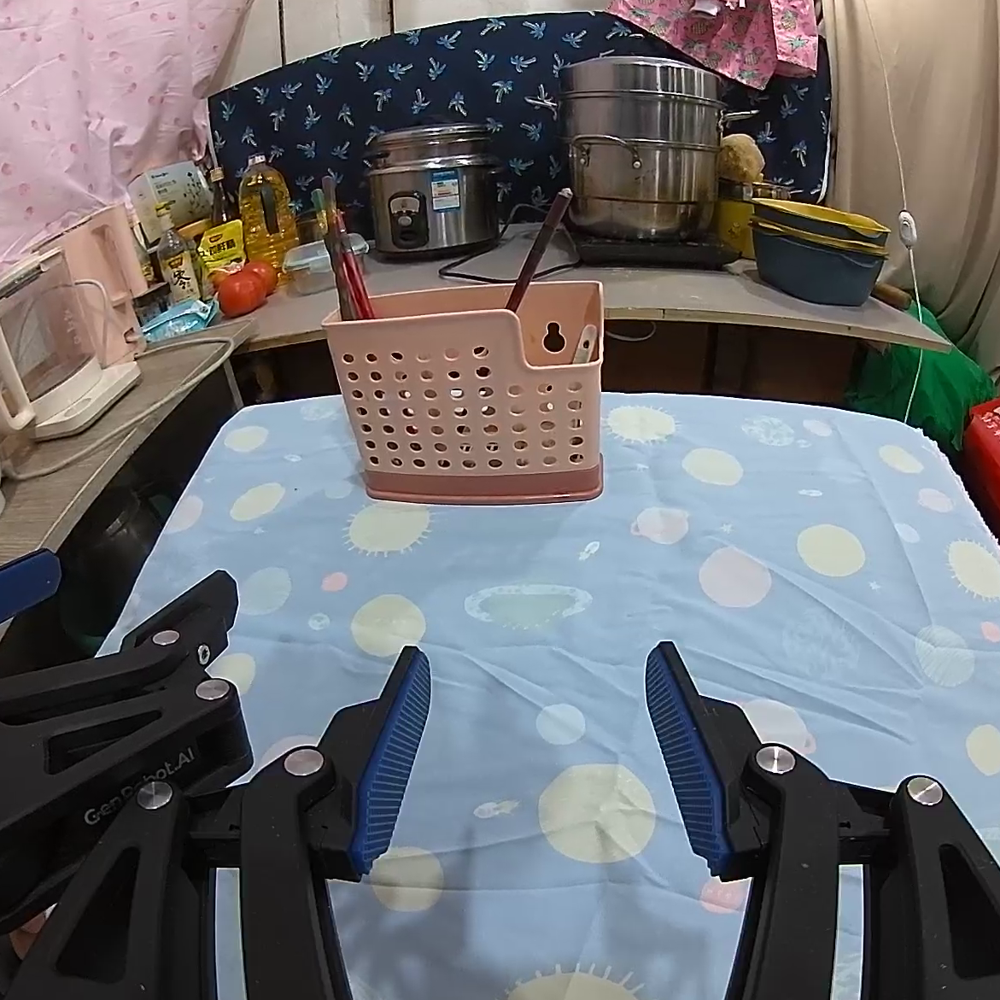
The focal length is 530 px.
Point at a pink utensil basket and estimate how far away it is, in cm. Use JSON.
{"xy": [467, 400], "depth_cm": 34.4}
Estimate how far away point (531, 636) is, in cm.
30.1
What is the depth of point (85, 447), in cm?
40.7
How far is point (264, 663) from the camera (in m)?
0.291
